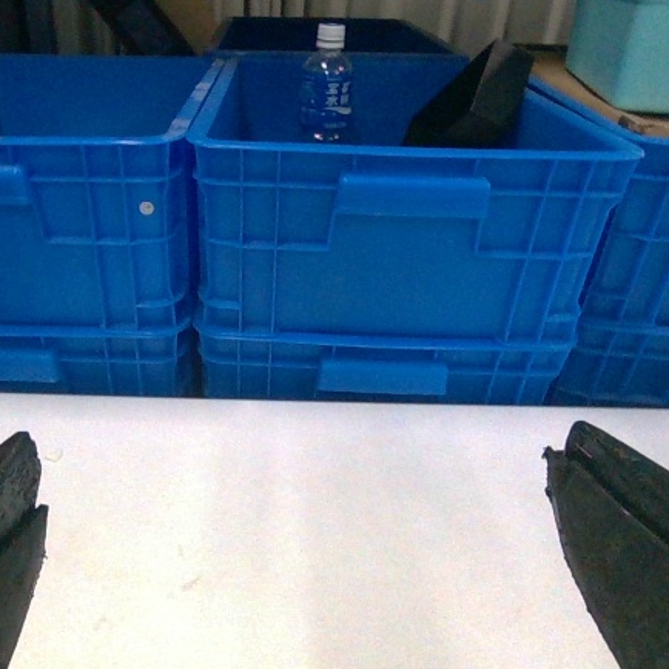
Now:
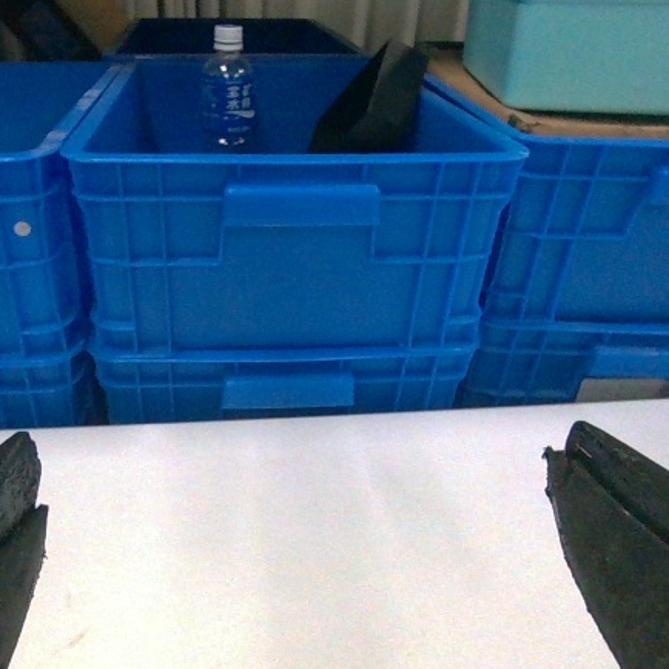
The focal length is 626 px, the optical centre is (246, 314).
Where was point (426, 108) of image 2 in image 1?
[530, 108]
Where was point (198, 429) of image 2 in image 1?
[293, 407]
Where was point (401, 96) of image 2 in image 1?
[504, 95]
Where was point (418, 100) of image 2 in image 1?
[521, 100]
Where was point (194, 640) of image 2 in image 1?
[297, 597]
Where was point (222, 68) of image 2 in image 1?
[323, 65]
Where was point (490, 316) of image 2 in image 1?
[588, 316]
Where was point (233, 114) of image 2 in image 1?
[331, 110]
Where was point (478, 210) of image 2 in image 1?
[587, 208]
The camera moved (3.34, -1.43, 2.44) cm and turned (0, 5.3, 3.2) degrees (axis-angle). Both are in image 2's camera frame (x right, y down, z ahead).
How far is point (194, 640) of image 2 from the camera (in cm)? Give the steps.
In image 1: (297, 597)
Lens distortion: small
With the camera's turn undone = (297, 597) rotated by (0, -5.3, -3.2) degrees = (255, 594)
Shift in x = 255 - 194 = 61 px
Pixels from centre = 255 - 246 = 9 px
Depth = (focal length × move right - pixels from centre × move ahead) / shift = (626 × 3.34 - 9 × 2.44) / 61 = (2090.84 - 21.96) / 61 = 2068.88 / 61 = 33.9 cm
